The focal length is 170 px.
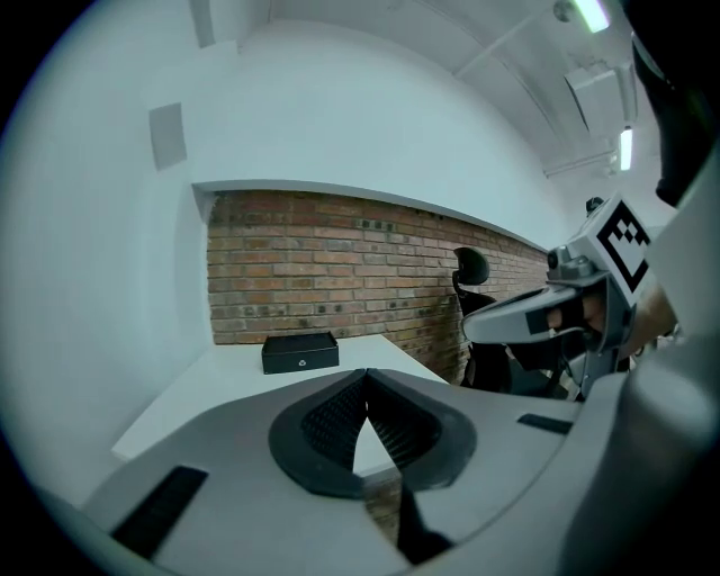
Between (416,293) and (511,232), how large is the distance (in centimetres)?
102.0

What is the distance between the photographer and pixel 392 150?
66.9 centimetres

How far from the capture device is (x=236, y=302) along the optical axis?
2.075ft

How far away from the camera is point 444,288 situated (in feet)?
3.267

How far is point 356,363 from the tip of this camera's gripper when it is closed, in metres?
0.496

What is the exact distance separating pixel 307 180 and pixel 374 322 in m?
0.699

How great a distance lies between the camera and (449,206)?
2.630ft

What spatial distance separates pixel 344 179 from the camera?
611 mm

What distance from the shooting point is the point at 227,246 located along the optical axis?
1.993ft

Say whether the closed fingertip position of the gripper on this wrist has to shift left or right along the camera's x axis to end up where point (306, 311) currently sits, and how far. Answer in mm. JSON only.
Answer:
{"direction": "left", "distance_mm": 254}

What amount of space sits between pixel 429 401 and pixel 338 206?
828 mm

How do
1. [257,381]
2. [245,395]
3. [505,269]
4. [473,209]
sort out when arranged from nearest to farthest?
[245,395], [257,381], [473,209], [505,269]

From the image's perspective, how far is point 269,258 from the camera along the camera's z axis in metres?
0.671

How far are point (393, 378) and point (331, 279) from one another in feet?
2.283

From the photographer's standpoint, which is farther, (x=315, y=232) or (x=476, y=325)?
(x=315, y=232)

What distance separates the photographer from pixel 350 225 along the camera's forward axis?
782 millimetres

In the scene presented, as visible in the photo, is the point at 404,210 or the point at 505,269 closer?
the point at 404,210

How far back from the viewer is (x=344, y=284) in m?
0.787

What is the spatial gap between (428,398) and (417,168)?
0.950 metres

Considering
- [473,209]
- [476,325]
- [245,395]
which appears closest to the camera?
[476,325]

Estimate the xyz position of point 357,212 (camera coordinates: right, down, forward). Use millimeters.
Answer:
(-21, -363, 788)

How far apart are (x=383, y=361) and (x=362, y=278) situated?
39.9 centimetres

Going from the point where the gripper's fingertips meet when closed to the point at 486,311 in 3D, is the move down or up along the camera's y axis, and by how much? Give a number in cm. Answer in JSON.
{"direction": "up", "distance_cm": 3.1}

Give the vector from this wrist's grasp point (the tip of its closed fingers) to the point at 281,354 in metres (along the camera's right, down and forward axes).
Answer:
(-0.250, 0.156, 0.358)

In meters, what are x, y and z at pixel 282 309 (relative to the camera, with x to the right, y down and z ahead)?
(-0.343, 0.104, 0.700)

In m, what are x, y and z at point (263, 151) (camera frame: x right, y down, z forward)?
(-0.371, -0.515, 0.492)

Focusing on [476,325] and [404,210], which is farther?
[404,210]
